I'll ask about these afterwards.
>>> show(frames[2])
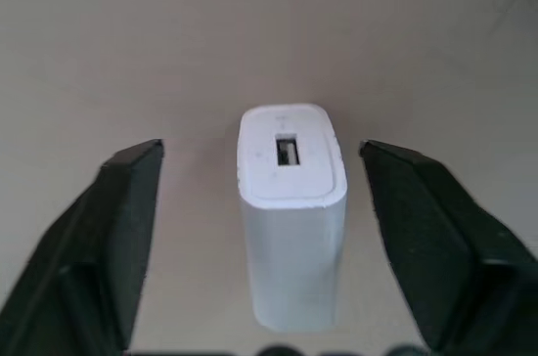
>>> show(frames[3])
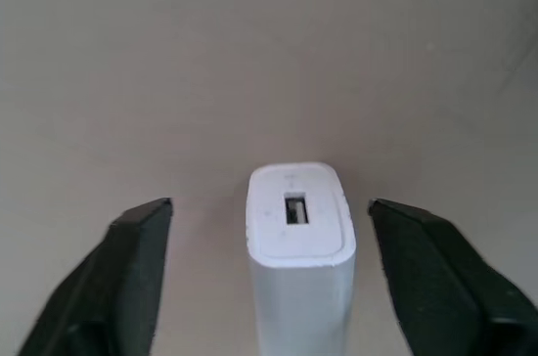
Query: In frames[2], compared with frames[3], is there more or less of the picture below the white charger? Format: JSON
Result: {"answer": "more"}
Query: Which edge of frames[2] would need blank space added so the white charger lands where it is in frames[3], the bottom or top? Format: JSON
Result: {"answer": "top"}
